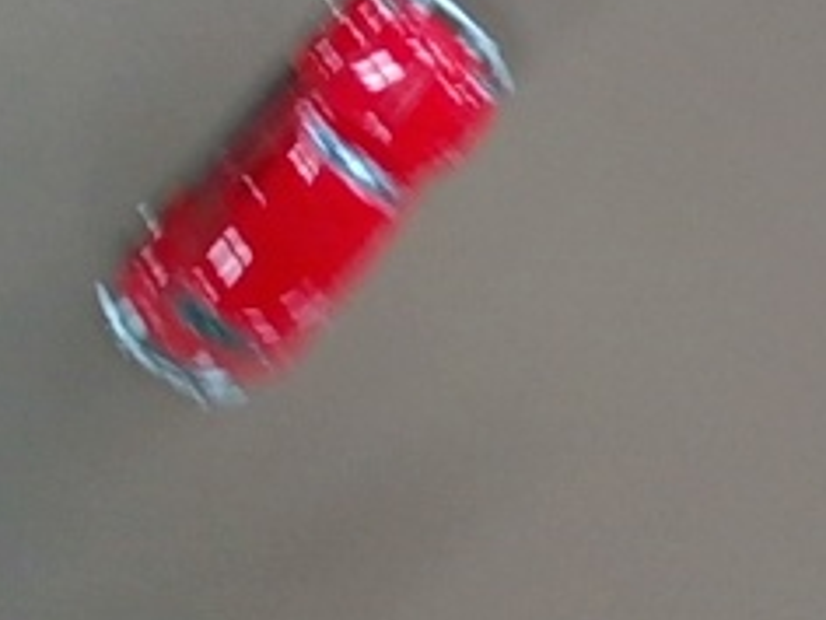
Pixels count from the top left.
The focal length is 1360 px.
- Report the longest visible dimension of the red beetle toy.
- roughly 12.0 centimeters
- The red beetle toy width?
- roughly 4.5 centimeters
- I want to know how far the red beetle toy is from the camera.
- roughly 32.3 centimeters
